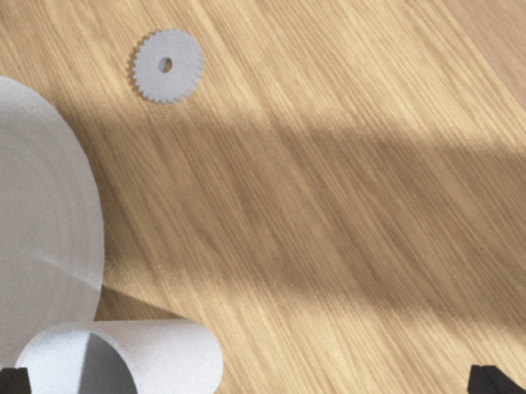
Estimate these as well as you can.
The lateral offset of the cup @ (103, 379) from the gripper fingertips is 8.3cm to the left.
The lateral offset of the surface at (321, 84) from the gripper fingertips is 4.3cm to the right.
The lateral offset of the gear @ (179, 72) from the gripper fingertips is 4.4cm to the left.
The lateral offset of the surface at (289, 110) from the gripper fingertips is 2.5cm to the right.
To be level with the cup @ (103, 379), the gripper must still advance 16.1cm.
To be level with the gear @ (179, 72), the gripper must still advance 26.6cm.
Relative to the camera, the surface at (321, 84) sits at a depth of 32.0cm.
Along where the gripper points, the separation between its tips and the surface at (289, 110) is 23.5cm.
